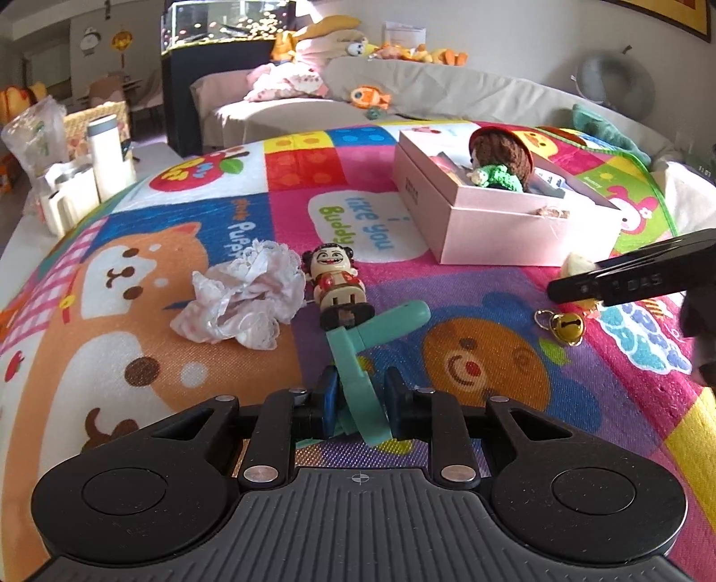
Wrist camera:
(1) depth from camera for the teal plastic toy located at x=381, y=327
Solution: About 16.1 centimetres from the camera.
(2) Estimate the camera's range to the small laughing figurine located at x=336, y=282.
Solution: The camera is 19.2 centimetres from the small laughing figurine located at x=336, y=282.
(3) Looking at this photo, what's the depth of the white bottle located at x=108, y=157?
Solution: Roughly 44.7 centimetres from the viewpoint.
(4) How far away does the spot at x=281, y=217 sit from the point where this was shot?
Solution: Roughly 30.5 centimetres.
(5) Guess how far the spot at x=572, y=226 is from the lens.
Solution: The spot at x=572, y=226 sits about 24.5 centimetres away.
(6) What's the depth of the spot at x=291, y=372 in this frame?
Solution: It's 16.9 centimetres away.
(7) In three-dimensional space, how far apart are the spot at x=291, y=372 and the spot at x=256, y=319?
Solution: About 3.3 centimetres apart.
